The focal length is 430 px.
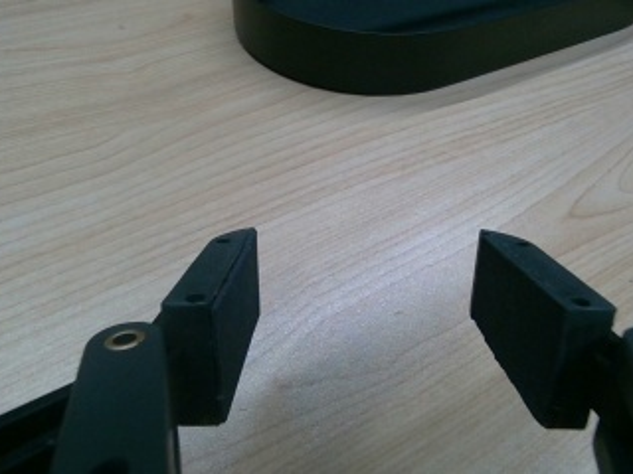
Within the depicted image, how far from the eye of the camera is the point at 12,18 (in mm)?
243

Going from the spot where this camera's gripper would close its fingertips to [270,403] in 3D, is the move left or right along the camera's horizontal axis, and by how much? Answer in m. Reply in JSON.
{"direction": "left", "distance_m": 0.025}

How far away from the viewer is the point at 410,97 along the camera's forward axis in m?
0.209

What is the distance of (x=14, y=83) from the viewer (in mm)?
206

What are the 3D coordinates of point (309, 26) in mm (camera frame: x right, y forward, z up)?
(-3, 192, 94)

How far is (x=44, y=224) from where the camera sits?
0.155 m

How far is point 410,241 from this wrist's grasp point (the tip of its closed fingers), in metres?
0.047

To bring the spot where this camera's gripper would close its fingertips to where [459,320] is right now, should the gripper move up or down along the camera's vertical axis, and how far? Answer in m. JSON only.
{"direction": "down", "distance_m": 0.019}

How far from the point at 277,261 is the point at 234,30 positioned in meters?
0.162

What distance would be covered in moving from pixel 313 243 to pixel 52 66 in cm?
17.0

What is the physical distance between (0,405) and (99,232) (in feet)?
0.198

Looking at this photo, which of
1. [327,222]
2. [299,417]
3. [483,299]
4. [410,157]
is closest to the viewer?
[483,299]

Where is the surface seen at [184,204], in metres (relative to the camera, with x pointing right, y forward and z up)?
(-0.049, 0.163, 0.012)

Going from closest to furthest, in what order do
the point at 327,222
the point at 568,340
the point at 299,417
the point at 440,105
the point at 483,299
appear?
the point at 568,340, the point at 483,299, the point at 299,417, the point at 327,222, the point at 440,105

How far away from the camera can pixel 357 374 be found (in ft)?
0.407

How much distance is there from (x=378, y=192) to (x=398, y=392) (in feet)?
0.256

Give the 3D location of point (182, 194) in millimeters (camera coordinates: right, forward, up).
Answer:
(-51, 165, 16)

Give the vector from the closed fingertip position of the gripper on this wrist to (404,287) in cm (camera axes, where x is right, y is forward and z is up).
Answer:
(1.7, 2.9, -0.9)

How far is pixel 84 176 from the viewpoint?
0.170 m

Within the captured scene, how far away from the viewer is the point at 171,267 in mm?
145

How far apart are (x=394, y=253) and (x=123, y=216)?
0.099 m

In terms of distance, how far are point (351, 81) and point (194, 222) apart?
0.337ft

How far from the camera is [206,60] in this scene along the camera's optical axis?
0.224 m

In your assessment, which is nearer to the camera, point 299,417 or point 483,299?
point 483,299

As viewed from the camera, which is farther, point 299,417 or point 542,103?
point 542,103

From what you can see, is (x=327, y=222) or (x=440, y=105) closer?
(x=327, y=222)

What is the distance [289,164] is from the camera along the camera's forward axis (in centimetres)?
17.8
